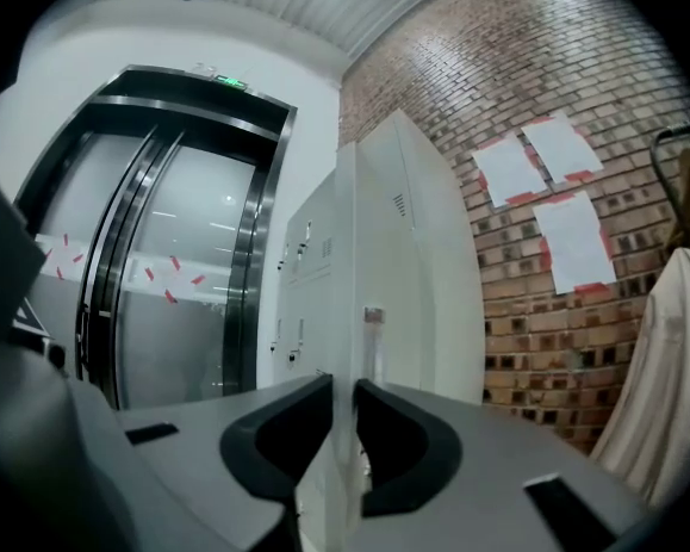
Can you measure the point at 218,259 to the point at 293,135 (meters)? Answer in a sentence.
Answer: The point at 218,259 and the point at 293,135 are 1.329 m apart.
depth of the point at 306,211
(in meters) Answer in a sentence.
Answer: The camera sees the point at 306,211 at a depth of 0.882 m.
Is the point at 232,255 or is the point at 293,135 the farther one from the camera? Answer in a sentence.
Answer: Comparing the point at 293,135 and the point at 232,255, the more distant object is the point at 293,135.
